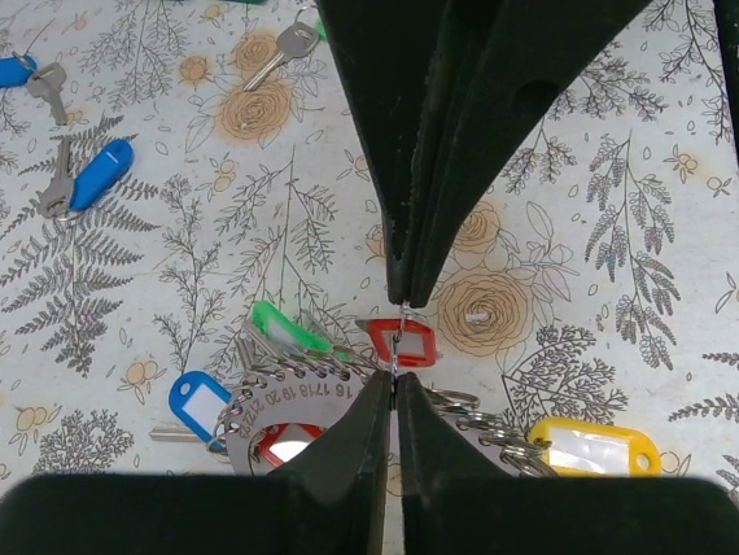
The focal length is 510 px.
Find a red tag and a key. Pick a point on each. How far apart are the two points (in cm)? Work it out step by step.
Red tag: at (383, 330), depth ≈ 16.1 cm
Key: at (296, 42), depth ≈ 28.4 cm
Gap in the image plane ≈ 16.9 cm
Depth gap = 28.4 − 16.1 = 12.3 cm
Straight-line distance = √(gap in the image plane² + depth gap²) = √(16.9² + 12.3²) = 20.9 cm
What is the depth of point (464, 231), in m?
0.227
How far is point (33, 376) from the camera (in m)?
0.246
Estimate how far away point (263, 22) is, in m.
0.295
